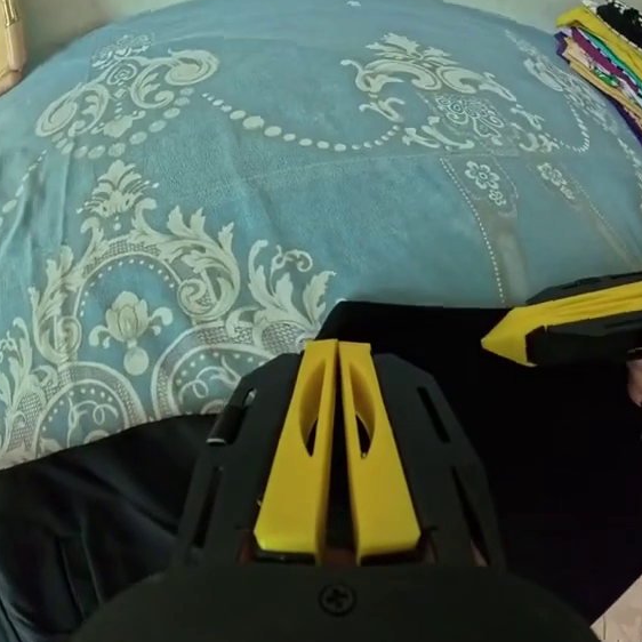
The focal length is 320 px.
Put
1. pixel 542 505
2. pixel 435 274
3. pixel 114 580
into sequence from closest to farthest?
pixel 114 580, pixel 542 505, pixel 435 274

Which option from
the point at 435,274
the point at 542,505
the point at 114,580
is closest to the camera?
the point at 114,580

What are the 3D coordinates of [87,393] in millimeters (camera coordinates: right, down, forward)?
(-206, 57, 235)

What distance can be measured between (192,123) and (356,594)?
46.3 cm

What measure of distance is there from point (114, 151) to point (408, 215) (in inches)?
14.48

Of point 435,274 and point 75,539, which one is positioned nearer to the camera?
point 75,539

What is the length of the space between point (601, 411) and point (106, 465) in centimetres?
45.1

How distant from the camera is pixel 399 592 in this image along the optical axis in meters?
0.042

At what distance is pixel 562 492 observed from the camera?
0.697 ft

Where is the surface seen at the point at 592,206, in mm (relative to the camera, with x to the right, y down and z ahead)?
(414, -192, 375)

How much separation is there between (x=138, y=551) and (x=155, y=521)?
28mm

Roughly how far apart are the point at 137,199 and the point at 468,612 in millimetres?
397

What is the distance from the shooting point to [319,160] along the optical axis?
0.340 m

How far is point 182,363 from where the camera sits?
252 millimetres

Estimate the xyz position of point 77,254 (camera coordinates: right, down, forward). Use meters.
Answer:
(-0.256, -0.076, 0.281)

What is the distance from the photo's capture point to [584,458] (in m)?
0.226

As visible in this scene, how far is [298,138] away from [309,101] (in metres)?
0.085

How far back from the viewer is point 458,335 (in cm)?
26.0

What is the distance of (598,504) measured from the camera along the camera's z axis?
20.8 centimetres

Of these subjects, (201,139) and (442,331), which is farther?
(201,139)

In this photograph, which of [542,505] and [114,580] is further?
[542,505]

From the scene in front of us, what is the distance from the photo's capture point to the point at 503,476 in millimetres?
218

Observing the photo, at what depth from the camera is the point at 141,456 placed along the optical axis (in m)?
0.195
